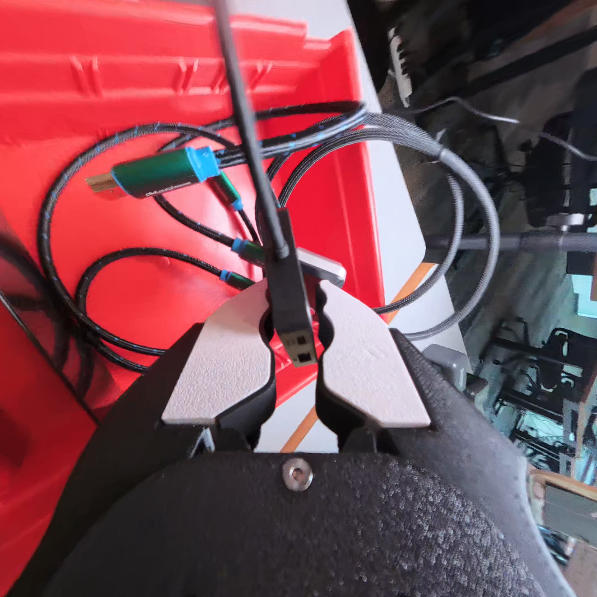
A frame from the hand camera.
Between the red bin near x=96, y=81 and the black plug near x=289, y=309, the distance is 15.2 cm.
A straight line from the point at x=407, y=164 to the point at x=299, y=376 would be 157.5 cm long.
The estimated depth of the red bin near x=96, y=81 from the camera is 12.4 cm.
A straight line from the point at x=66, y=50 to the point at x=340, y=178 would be 16.3 cm long.
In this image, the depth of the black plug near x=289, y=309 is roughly 8.7 cm.
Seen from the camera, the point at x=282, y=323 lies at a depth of 8.6 cm.
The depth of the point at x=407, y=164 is 140.0 cm.
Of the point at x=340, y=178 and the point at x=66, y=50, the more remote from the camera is the point at x=340, y=178.
